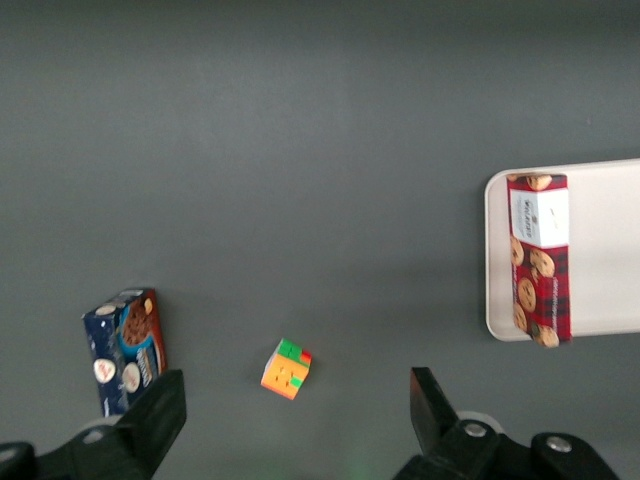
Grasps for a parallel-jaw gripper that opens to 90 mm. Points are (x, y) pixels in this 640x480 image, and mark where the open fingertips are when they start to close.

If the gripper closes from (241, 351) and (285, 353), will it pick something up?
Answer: No

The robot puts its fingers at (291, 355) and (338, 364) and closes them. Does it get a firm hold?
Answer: No

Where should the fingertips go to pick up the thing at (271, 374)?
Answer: [[265, 356], [308, 377]]

